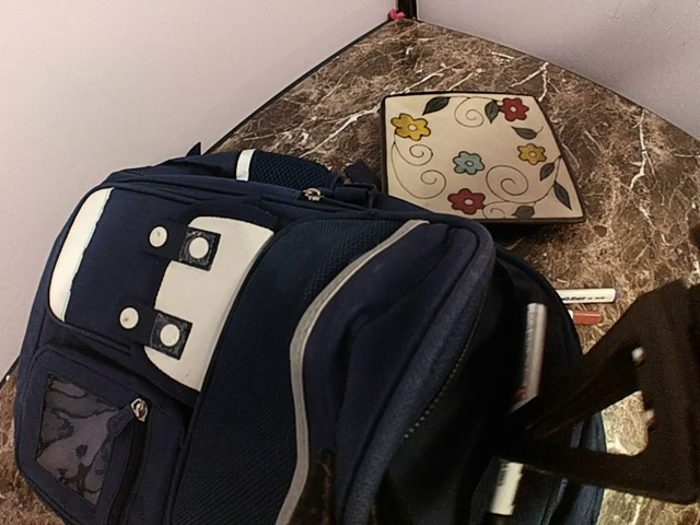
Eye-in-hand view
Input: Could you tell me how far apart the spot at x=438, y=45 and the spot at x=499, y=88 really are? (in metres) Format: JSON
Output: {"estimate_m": 0.151}
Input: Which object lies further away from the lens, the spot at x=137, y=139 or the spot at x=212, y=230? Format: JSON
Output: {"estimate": "spot at x=137, y=139"}
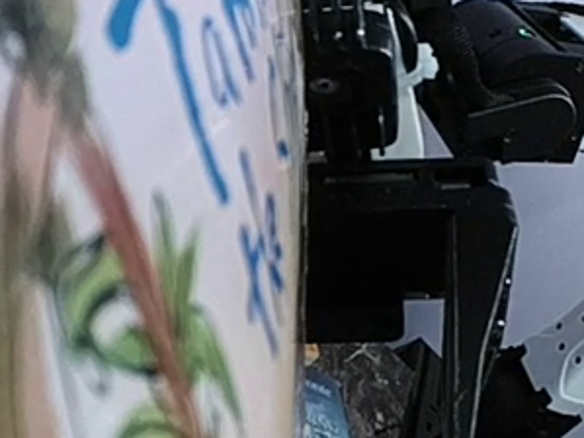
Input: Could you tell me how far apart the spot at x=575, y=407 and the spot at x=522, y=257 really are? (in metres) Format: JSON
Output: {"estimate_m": 0.281}
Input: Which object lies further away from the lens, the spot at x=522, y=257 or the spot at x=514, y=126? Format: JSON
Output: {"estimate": "spot at x=522, y=257"}
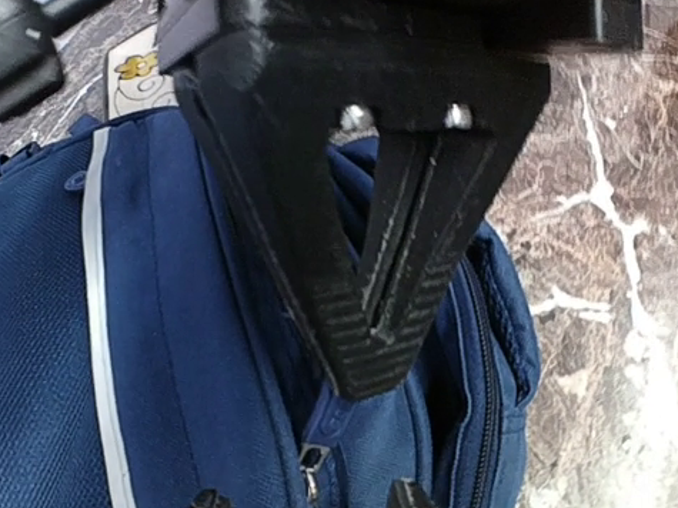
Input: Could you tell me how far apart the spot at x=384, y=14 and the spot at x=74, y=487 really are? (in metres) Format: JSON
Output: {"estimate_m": 0.151}
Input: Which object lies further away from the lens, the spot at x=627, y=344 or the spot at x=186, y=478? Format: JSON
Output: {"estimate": "spot at x=627, y=344"}
